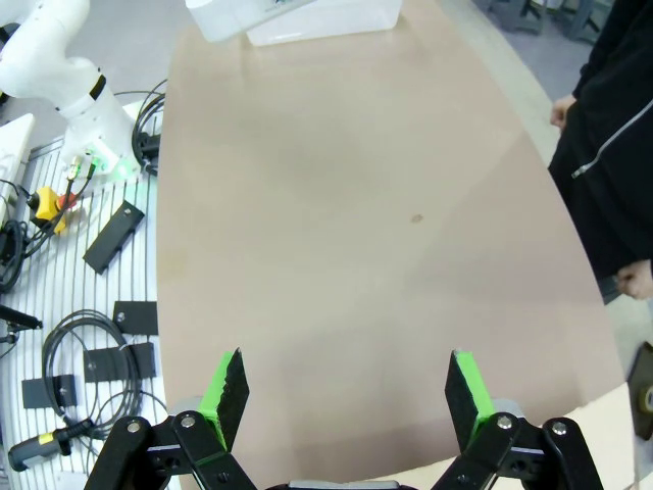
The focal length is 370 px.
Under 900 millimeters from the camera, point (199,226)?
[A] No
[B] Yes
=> B
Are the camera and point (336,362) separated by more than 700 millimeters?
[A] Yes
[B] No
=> B
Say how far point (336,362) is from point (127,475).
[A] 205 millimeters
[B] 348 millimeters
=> B
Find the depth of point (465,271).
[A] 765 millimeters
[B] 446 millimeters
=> B
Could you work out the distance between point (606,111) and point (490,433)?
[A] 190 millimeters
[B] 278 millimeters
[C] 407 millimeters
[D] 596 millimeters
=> D
